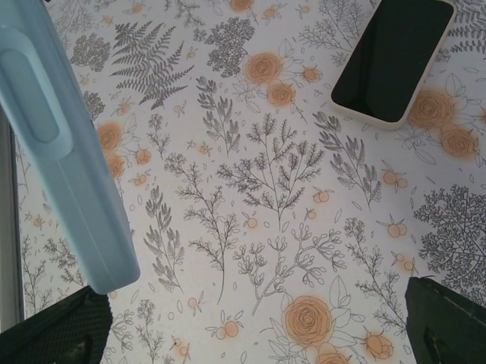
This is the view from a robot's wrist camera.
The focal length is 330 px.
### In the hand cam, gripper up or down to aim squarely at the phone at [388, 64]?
Camera frame says up.

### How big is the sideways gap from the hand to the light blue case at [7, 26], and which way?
For the light blue case at [7, 26]: 5.2 centimetres left.

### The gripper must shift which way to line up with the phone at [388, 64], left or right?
Right, as far as I can tell.

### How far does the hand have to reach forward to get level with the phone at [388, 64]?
About 26.5 centimetres along the axis.

